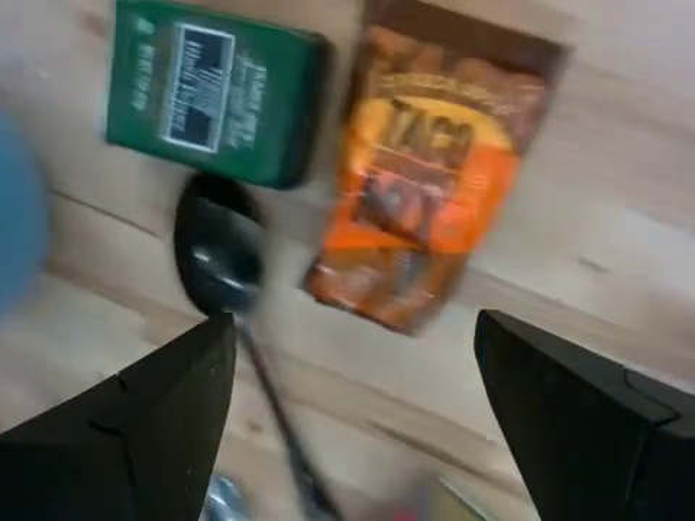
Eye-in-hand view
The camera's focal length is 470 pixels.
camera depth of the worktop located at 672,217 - 7.4 inches.
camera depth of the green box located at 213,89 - 6.8 inches.
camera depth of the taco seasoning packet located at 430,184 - 7.1 inches.
